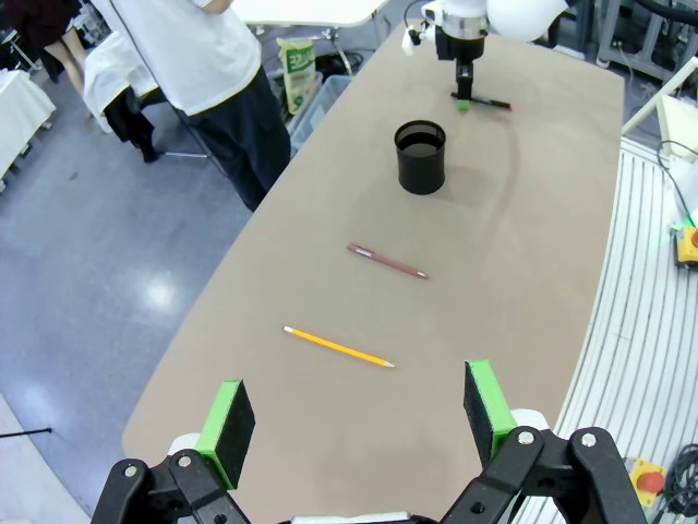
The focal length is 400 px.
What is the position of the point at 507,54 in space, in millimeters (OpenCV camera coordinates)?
(378, -519, 804)

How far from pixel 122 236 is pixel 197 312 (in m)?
1.791

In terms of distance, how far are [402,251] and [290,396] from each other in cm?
28.7

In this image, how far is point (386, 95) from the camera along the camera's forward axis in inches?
31.30

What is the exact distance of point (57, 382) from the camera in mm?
1727

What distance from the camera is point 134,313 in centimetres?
181.7

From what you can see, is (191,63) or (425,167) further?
(191,63)

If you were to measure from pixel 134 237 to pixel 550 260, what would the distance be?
213.7 cm

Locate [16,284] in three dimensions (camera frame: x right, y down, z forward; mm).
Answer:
(-2396, 104, 2114)

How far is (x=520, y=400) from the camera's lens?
1.652 feet

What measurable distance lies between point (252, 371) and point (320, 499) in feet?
0.723

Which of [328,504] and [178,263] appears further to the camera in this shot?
[178,263]

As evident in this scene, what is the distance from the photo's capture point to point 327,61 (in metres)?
2.250

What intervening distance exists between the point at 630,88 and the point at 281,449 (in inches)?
101.87

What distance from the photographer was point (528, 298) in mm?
563

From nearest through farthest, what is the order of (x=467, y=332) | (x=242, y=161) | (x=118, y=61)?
1. (x=467, y=332)
2. (x=242, y=161)
3. (x=118, y=61)

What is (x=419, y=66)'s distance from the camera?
2.706 ft

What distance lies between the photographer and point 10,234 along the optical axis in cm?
237.1

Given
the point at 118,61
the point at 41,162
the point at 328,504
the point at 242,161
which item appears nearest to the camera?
the point at 328,504

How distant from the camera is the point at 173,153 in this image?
7.399ft

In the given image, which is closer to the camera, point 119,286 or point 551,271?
point 551,271

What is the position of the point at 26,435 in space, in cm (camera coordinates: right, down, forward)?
(-176.6, 89.9, 149.1)

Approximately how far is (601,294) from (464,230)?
0.328 meters
